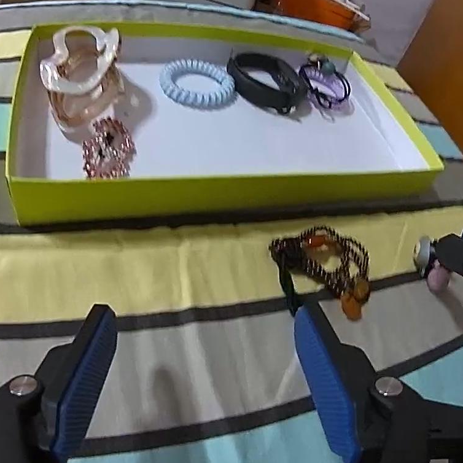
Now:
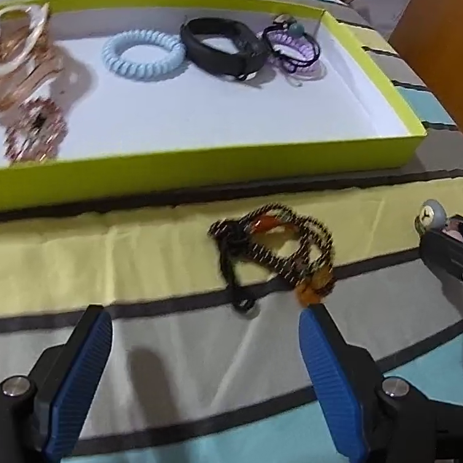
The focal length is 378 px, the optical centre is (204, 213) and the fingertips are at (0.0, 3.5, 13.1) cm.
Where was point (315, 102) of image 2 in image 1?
[347, 136]
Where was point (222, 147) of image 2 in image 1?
[274, 174]
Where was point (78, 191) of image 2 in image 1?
[150, 207]
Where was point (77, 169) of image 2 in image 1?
[150, 186]
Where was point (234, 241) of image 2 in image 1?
[292, 256]
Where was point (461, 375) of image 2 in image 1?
out of view
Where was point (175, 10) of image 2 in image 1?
[222, 43]
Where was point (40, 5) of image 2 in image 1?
[104, 29]
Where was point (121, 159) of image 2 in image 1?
[189, 180]
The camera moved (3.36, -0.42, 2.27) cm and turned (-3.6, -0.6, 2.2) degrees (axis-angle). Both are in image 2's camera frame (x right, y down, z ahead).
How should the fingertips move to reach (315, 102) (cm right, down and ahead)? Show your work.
Same point in image 1: (347, 136)
Lens distortion: too large to triangulate
Estimated depth ≈ 24.8 cm
Right of the camera ≈ 7.8 cm
Down from the camera ≈ -7.8 cm
From the fingertips = (right, down, depth) − fingertips = (7.8, -7.8, 24.8) − (0.0, 3.5, 13.1) = (7.8, -11.3, 11.7) cm
Between the fingers? no
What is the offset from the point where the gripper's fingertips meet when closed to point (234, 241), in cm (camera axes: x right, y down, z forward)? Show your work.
Same point in image 1: (292, 256)
Lens distortion: small
Corrected for the turn = (292, 256) rotated by (3.6, 0.6, -2.2) degrees = (297, 229)
Disparity in x = 297 − 234 = 63 px
Pixels from centre = 297 − 204 = 93 px
Depth = (focal length × move right − pixels from centre × move ahead) / disparity = (378 × 3.36 − 93 × 2.27) / 63 = (1270.08 − 211.11) / 63 = 1058.97 / 63 = 16.8 cm
Right of the camera = (x − centre x) × depth / focal length = (234 − 204) × 16.8 / 378 = 1.3 cm
Down from the camera = (y − centre y) × depth / focal length = (241 − 213) × 16.8 / 378 = 1.2 cm
From the fingertips = (right, down, depth) − fingertips = (1.3, 1.2, 16.8) − (0.0, 3.5, 13.1) = (1.3, -2.3, 3.7) cm
Between the fingers? no
